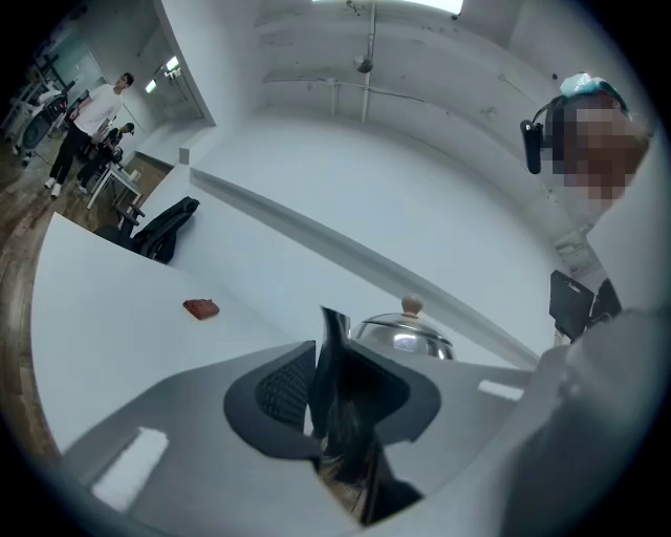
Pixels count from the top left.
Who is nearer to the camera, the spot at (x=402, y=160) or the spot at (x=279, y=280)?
the spot at (x=279, y=280)
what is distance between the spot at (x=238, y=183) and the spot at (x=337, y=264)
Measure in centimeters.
approx. 111.1 cm
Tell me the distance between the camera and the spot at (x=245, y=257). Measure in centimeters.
approx. 108.7 cm
